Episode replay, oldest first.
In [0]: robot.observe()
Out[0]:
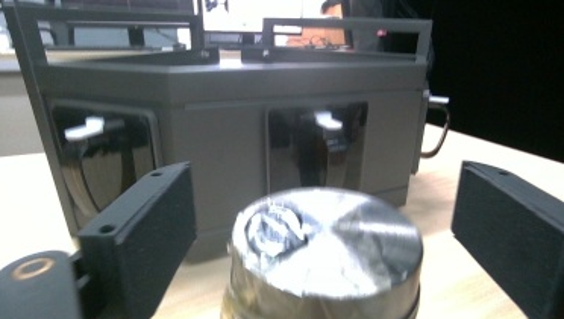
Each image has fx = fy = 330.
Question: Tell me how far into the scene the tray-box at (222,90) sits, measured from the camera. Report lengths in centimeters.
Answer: 21 centimetres

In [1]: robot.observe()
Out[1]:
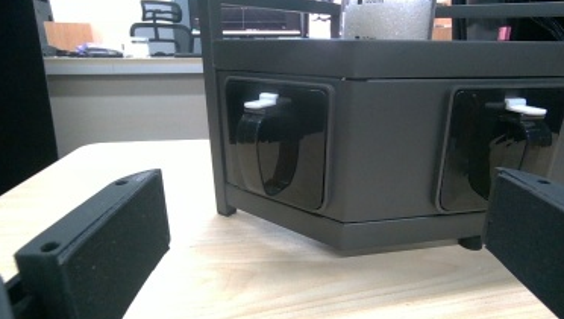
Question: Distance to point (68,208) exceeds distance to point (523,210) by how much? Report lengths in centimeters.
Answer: 15 centimetres

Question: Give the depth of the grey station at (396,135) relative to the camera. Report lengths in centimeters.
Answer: 15 centimetres

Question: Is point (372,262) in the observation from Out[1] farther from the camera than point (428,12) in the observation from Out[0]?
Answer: No

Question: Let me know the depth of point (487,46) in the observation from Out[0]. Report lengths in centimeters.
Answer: 130 centimetres

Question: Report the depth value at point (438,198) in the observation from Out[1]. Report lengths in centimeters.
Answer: 16 centimetres

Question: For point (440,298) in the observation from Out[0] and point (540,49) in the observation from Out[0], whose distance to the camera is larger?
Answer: Point (540,49) in the observation from Out[0]

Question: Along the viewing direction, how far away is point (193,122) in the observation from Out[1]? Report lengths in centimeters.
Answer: 161 centimetres

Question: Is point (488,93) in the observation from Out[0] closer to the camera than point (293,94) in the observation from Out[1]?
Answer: No

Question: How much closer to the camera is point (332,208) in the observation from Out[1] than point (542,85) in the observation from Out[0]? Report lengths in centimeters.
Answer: 97 centimetres

